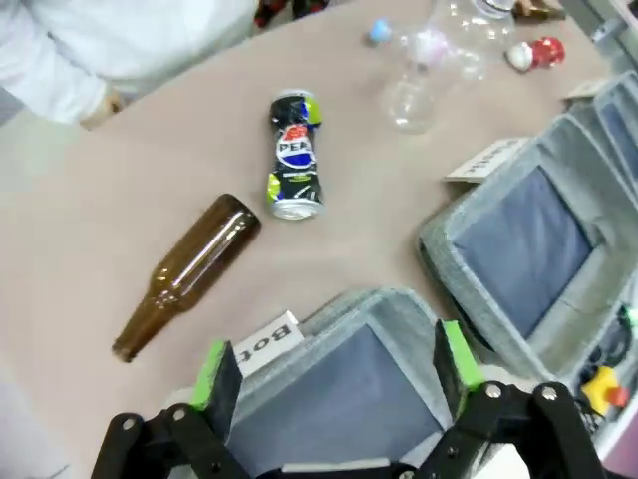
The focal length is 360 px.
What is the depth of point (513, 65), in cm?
48.7
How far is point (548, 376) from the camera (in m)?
0.30
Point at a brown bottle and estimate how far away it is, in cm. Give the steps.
Position in the image: (220, 235)
Endpoints: (161, 263), (201, 298)
Apparent size = √((201 − 161)² + (298 − 263)²) = 53 px
Actual size ≈ 5.0 cm
Depth = focal length × actual size / apparent size = 360 × 5.0 / 53 = 34.0 cm
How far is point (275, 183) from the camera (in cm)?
34.8
